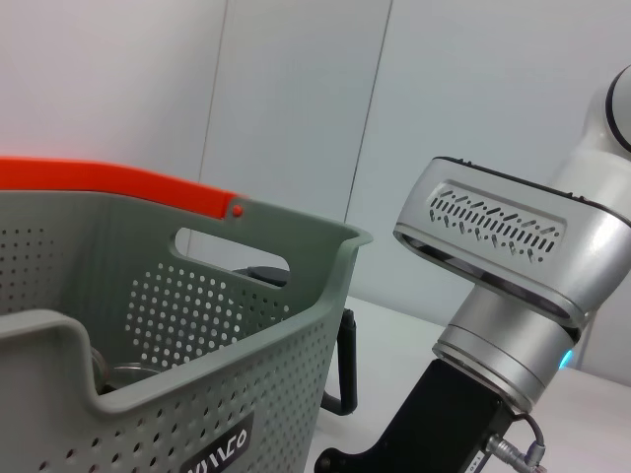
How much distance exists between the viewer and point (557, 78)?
0.802m

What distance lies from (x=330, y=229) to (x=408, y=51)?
54.3cm

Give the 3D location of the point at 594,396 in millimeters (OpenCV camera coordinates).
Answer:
(340, 187, 725)

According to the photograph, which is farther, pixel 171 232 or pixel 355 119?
pixel 355 119

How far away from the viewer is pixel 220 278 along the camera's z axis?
480 millimetres

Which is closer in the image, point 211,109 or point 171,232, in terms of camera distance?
point 171,232

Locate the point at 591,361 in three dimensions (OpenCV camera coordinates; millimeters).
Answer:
(378, 163, 813)

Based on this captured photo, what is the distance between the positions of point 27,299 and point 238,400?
0.259 m

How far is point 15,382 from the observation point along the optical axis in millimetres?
167

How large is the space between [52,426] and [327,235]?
0.273 meters

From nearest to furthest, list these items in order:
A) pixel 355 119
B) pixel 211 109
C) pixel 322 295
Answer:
pixel 322 295 < pixel 211 109 < pixel 355 119

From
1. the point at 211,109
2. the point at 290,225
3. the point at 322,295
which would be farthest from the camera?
the point at 211,109

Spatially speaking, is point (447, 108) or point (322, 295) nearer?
point (322, 295)

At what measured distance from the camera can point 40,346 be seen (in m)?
0.169

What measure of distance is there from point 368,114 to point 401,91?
2.40 inches

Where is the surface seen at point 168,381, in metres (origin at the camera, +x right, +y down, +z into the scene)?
(-0.052, 0.052, 0.222)

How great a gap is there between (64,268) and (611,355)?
68.7 cm

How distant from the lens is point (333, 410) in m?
0.517

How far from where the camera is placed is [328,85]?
2.733 feet

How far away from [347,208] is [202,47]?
421 millimetres

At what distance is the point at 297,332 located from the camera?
0.305 metres

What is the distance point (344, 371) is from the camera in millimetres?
507

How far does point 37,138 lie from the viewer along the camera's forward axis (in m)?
0.450
